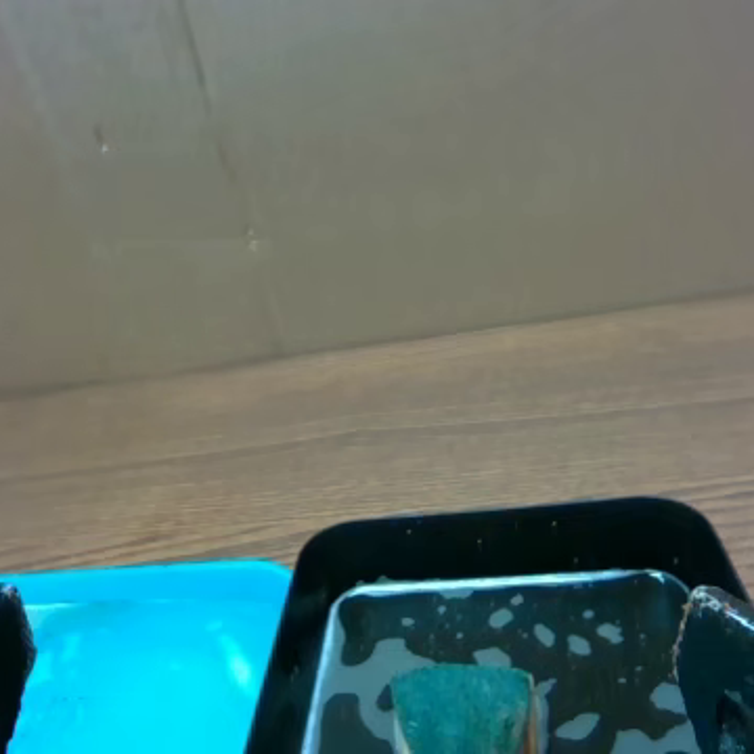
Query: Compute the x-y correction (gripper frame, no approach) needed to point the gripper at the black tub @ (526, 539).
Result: right 0.084 m, then down 0.137 m
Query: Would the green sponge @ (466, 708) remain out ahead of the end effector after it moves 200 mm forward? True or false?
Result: false
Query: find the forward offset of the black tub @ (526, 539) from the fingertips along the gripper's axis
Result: 0.194 m
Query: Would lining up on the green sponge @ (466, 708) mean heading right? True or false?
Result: true
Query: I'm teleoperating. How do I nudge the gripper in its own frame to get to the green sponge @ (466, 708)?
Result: right 0.041 m, then down 0.140 m, then forward 0.101 m
